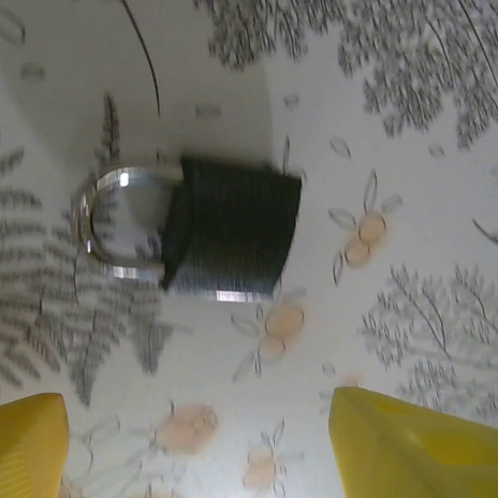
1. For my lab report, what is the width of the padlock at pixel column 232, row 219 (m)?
approx. 0.031 m
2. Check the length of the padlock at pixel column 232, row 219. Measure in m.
approx. 0.050 m
